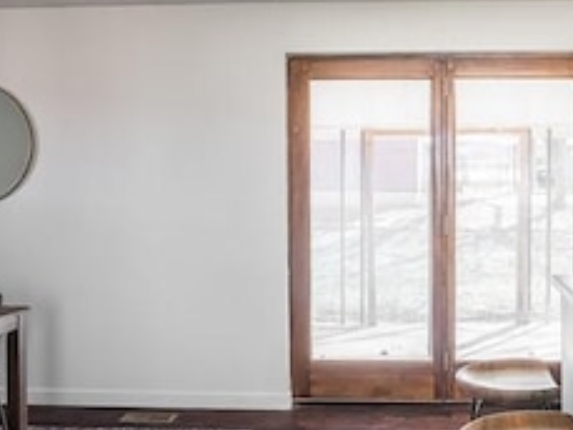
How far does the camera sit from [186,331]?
4334 millimetres

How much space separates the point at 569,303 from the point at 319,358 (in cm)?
212

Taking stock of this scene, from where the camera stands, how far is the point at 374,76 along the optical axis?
4.07 metres

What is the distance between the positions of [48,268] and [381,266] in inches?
79.4

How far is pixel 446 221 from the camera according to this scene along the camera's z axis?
402cm

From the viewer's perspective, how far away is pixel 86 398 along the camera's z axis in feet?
14.6

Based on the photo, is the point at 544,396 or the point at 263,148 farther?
the point at 263,148

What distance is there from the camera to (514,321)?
13.2 feet

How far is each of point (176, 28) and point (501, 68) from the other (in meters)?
1.95

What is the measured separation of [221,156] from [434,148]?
1268 millimetres

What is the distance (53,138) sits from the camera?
4.49 meters

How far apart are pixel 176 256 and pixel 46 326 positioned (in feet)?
2.93

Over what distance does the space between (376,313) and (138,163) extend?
1.69 metres

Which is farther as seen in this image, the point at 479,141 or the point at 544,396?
the point at 479,141

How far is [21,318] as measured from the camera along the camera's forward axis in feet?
11.0

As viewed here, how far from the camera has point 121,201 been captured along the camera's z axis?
4.42m

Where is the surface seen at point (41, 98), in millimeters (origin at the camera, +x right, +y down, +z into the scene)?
(-1429, -710, 4497)

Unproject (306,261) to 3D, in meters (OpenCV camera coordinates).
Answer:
(0.15, 0.27, 4.22)

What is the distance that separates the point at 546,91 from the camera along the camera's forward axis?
3883mm

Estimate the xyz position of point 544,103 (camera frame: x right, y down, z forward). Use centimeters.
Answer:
(153, -66, 389)
